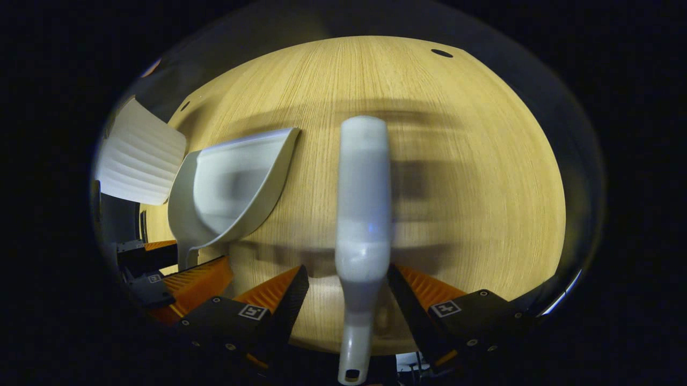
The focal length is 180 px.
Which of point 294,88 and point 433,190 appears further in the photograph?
point 294,88

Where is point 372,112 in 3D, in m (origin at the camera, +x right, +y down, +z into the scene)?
(0.033, -0.115, 0.182)

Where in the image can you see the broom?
(362, 214)

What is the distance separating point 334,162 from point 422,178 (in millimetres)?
90

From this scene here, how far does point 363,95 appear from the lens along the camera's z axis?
19.1 cm

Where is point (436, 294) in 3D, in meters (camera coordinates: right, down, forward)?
(0.060, 0.072, 0.083)

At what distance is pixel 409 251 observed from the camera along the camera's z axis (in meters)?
0.144

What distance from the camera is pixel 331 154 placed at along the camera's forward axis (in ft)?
0.582

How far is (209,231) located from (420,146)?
29.2 centimetres

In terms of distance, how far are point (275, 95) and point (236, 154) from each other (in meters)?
0.133

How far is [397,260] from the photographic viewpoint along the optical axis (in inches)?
5.67

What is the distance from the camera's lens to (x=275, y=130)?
19.9 cm

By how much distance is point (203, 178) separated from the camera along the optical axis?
0.203m

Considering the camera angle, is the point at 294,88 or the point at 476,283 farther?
the point at 294,88

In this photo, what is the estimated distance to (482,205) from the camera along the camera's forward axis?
0.137m

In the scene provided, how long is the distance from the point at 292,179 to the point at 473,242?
0.674ft

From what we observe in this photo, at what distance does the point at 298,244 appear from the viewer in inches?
6.37
